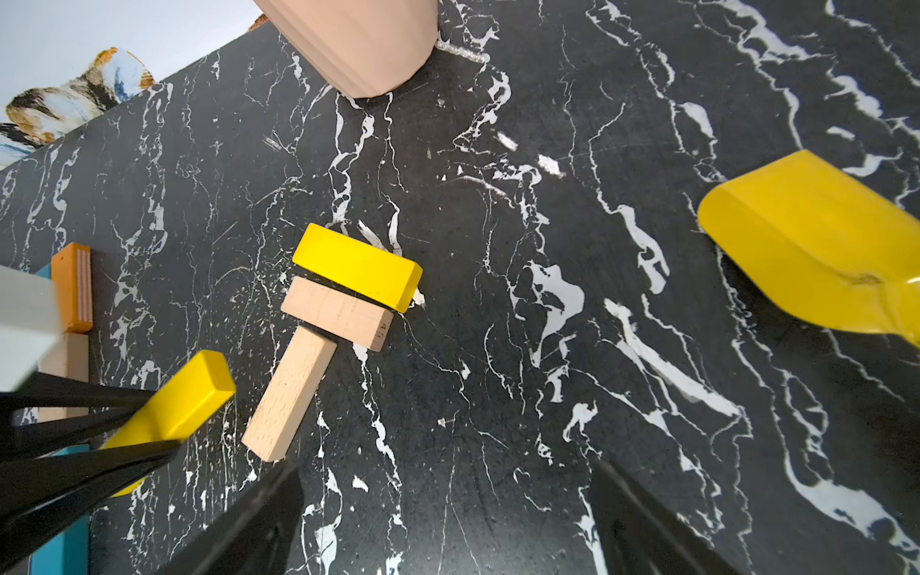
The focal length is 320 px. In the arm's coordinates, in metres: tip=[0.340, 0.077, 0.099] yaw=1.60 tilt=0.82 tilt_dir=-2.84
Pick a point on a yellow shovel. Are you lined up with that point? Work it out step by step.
Yellow shovel: pixel (807, 239)
Spot straight below the gripper: (493, 443)
Gap right in the image ≈ 0.146 m
Gap up in the image ≈ 0.085 m
Image right, in the arm's axes = (cos(yaw), sin(yaw)) = (cos(1.60), sin(1.60)) = (-0.029, 1.000)
Image up, in the arm's axes = (-sin(yaw), cos(yaw)) = (-1.000, -0.029)
Move = gap right * image right + gap up * image up = 0.146 * (-0.029, 1.000) + 0.085 * (-1.000, -0.029) = (-0.089, 0.144) m
Goal = tip + move = (0.340, 0.077) + (-0.089, 0.144) = (0.251, 0.221) m
Distance to move = sqrt((-0.089)^2 + 0.144^2) = 0.169 m
Lined up (within 0.02 m)? 0.169 >= 0.02, so no
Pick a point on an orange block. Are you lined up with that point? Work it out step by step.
Orange block: pixel (74, 285)
Spot straight below the gripper: (493, 443)
Gap right in the image ≈ -0.373 m
Gap up in the image ≈ 0.109 m
Image right, in the arm's axes = (cos(yaw), sin(yaw)) = (cos(1.60), sin(1.60)) = (-0.029, 1.000)
Image up, in the arm's axes = (-sin(yaw), cos(yaw)) = (-1.000, -0.029)
Move = gap right * image right + gap up * image up = -0.373 * (-0.029, 1.000) + 0.109 * (-1.000, -0.029) = (-0.098, -0.376) m
Goal = tip + move = (0.340, 0.077) + (-0.098, -0.376) = (0.242, -0.299) m
Distance to move = sqrt((-0.098)^2 + (-0.376)^2) = 0.389 m
Lined up (within 0.02 m)? 0.389 >= 0.02, so no
